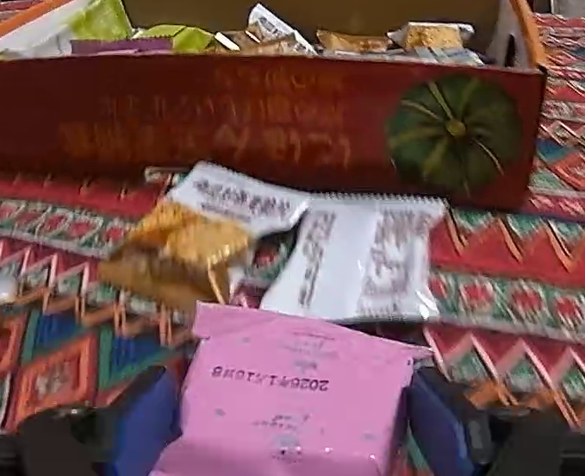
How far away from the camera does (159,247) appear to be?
24.3 centimetres

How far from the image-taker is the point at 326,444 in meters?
0.12

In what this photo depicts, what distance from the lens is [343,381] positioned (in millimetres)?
127

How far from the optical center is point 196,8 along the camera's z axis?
485mm

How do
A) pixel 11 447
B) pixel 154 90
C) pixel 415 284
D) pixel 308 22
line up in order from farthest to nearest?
pixel 308 22, pixel 154 90, pixel 415 284, pixel 11 447

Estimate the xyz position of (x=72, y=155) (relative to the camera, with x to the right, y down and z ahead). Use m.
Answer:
(-0.116, -0.043, 0.324)

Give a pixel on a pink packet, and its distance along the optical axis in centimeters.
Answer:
(283, 434), 11.9 centimeters

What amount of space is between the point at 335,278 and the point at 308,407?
11.3 centimetres

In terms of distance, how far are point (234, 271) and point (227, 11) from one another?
0.30m

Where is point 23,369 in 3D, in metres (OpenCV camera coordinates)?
(-0.096, 0.047, 0.212)

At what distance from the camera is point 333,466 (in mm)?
114

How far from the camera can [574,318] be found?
0.723 ft

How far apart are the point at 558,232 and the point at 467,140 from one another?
0.06 meters

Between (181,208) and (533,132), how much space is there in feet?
0.50

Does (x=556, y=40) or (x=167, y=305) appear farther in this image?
(x=556, y=40)

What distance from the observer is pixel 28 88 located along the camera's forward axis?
0.30 m

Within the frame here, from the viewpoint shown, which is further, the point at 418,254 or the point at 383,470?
the point at 418,254

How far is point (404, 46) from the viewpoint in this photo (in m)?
0.42
